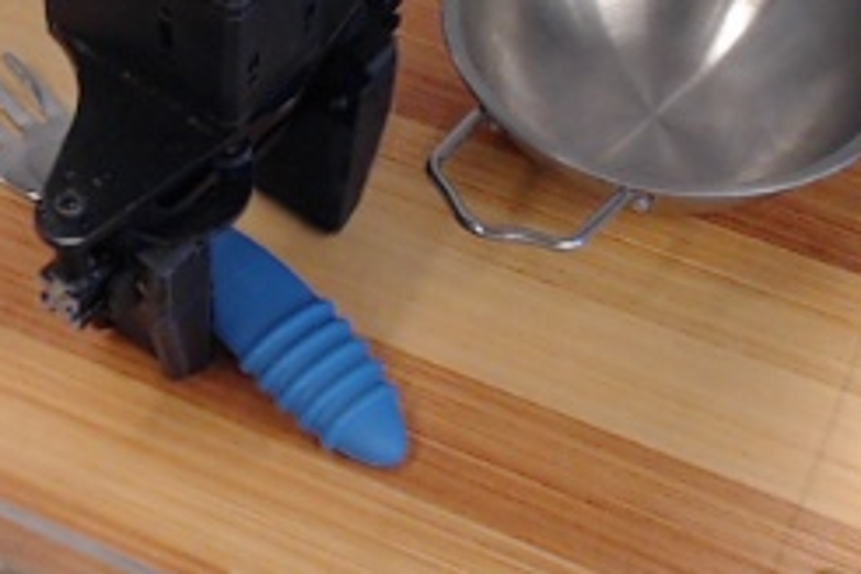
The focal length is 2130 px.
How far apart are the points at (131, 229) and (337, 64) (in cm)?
6.2
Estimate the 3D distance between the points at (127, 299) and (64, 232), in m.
0.033
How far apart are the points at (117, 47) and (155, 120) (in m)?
0.016
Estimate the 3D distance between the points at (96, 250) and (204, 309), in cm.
2.8
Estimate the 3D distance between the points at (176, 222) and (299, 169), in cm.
5.8
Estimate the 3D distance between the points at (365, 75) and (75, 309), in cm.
7.7
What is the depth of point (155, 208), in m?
0.388
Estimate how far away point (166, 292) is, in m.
0.389
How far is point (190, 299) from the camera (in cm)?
39.8
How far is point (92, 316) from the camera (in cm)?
38.9
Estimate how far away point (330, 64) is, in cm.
42.2
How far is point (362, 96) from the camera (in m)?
0.418
